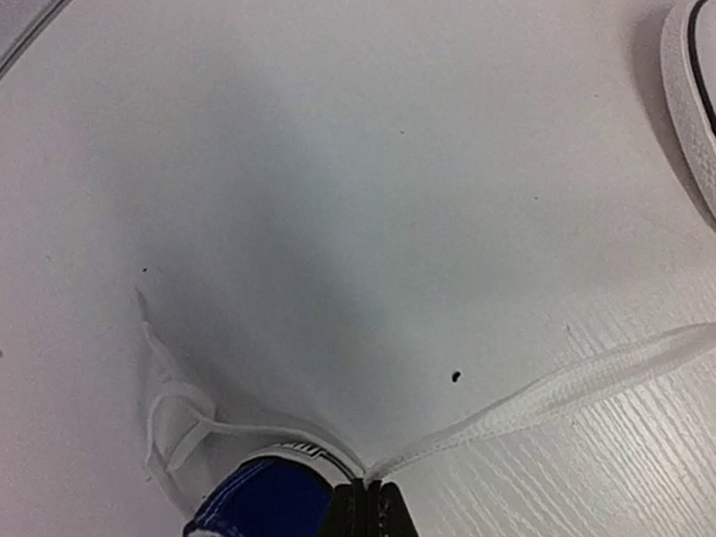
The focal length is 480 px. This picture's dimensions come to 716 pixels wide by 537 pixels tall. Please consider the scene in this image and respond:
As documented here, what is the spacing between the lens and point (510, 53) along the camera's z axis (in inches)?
7.97

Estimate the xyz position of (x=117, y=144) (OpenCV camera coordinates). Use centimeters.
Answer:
(-14.1, -7.1, 25.2)

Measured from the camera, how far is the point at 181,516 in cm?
22.2

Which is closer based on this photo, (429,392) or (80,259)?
(429,392)

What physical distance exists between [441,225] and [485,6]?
113mm

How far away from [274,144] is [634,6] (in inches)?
7.67

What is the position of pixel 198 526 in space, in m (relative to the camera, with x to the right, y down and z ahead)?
(-0.051, 0.081, 0.133)

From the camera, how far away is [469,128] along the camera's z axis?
205mm

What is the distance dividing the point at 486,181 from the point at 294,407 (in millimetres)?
132

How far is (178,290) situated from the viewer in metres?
0.23

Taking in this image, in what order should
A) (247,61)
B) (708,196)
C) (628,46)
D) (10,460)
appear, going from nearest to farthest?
(708,196), (628,46), (247,61), (10,460)

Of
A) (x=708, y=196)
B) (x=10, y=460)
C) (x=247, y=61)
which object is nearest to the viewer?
(x=708, y=196)

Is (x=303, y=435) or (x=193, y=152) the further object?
(x=193, y=152)

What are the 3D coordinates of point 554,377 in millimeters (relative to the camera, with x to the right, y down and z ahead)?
(82, 46, 188)

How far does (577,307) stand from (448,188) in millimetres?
76

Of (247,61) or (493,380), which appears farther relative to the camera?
(247,61)

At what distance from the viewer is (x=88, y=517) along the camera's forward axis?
239 mm

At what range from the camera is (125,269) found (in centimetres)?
24.2

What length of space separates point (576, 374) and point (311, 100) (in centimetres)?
17.4

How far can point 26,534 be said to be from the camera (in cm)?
25.3

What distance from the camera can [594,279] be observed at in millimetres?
187

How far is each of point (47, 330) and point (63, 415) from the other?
0.05 meters

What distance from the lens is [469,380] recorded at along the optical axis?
0.20 m
